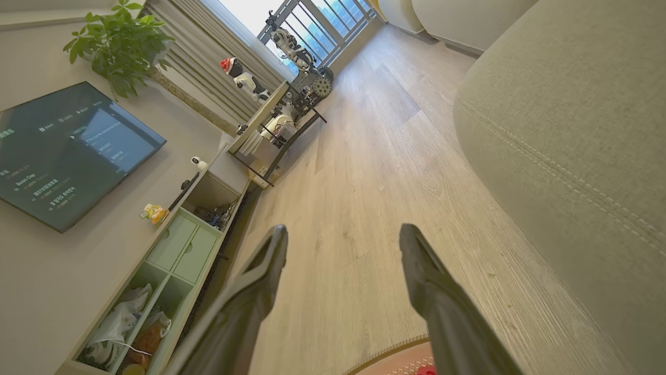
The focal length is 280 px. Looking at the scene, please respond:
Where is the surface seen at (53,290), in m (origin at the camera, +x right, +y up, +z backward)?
(-1.440, -0.533, -1.454)

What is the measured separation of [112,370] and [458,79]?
194.7cm

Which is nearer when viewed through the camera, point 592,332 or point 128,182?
point 592,332

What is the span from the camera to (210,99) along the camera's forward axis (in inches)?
140.14

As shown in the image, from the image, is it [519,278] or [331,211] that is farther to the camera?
[331,211]

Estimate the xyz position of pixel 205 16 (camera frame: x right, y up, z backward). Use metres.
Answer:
(-1.476, 1.976, -3.301)

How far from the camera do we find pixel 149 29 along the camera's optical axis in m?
2.745

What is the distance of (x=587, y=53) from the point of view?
25.2 centimetres

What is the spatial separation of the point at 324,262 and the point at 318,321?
23.2cm

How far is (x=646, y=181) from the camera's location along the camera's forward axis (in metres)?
0.181

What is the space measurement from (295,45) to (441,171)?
2810 mm

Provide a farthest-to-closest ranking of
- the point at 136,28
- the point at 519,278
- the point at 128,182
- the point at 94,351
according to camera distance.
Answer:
1. the point at 136,28
2. the point at 128,182
3. the point at 94,351
4. the point at 519,278

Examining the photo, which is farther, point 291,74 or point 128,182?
point 291,74

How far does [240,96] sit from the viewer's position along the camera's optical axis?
359.4 cm

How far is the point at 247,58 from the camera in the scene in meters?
3.483

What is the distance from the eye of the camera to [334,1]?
3.434 meters

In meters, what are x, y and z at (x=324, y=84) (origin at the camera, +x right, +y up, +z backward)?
(-0.096, 1.138, -3.169)

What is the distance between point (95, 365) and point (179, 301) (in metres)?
0.457

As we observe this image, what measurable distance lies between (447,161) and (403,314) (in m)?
0.493

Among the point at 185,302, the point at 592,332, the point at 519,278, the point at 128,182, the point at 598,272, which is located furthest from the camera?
the point at 128,182

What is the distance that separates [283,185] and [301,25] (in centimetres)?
243.9

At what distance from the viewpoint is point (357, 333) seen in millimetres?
758

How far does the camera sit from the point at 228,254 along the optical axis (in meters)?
2.193
